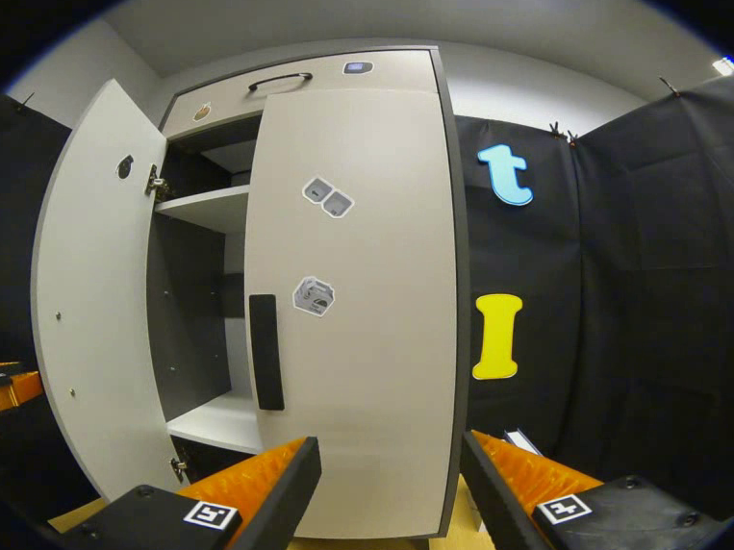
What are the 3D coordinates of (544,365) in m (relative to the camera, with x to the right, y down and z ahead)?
(0.607, 0.342, 0.881)

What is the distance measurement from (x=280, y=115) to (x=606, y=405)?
1.22 meters

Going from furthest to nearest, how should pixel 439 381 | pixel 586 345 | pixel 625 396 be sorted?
pixel 586 345 → pixel 625 396 → pixel 439 381

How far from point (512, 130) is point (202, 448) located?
1450mm

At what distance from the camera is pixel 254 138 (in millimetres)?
507

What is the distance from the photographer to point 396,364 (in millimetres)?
342

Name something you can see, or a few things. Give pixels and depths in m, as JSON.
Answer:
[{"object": "shelves", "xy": [206, 212], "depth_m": 0.500}, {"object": "pale cabinet", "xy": [341, 71], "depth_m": 0.401}]

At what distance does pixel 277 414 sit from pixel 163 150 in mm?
525

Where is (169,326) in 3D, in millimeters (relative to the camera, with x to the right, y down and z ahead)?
(-364, 98, 476)

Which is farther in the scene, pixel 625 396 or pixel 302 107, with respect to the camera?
pixel 625 396

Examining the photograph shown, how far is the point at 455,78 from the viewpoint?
3.420 ft

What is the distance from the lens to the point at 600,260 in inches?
32.09

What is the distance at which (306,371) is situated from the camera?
34.5 cm

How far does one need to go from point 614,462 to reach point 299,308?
3.724ft

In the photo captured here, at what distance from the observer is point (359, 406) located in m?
0.34

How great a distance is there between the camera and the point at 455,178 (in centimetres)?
35.4

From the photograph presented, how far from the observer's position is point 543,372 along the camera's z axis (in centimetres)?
88.0

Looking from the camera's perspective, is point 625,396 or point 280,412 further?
point 625,396
